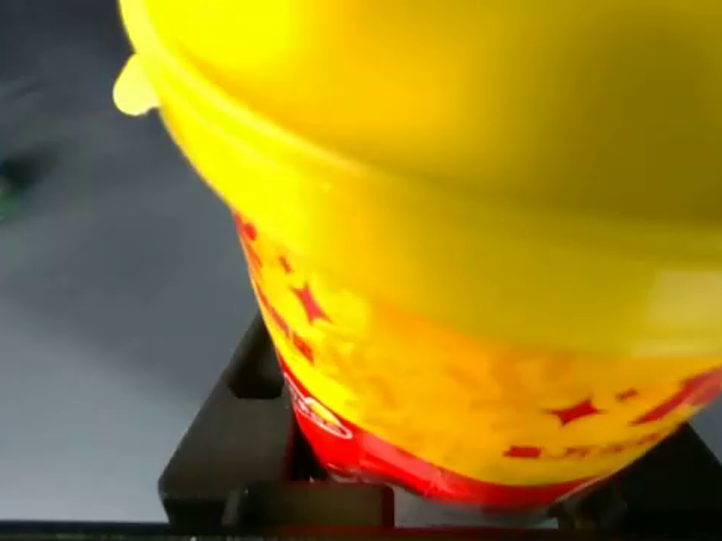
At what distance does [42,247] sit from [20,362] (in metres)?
0.079

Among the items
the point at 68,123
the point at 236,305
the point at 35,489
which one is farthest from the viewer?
the point at 68,123

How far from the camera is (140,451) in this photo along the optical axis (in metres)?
0.243

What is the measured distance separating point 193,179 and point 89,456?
0.621 ft

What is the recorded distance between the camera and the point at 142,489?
0.233m

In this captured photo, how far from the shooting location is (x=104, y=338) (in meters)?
0.278

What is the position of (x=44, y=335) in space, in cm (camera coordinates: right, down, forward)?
(-17.3, 3.6, 27.7)

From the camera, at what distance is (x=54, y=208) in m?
0.329

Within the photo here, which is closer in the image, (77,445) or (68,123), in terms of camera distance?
(77,445)

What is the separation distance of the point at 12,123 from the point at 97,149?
6.6cm

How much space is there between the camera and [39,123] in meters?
0.372

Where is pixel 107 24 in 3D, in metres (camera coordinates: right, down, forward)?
(-0.167, -0.163, 0.333)

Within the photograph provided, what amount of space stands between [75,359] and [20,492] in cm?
6.6

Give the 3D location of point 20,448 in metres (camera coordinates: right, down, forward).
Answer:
(-0.162, 0.085, 0.241)

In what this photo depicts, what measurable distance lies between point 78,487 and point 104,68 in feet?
0.947

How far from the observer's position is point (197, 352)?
275 mm

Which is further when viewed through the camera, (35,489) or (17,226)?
(17,226)

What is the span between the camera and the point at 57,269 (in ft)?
0.990

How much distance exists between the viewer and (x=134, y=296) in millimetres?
294

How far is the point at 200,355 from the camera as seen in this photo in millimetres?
274

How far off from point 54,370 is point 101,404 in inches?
1.35

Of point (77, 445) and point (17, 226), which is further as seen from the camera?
point (17, 226)

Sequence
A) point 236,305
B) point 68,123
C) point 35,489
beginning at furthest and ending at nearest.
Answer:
point 68,123
point 236,305
point 35,489
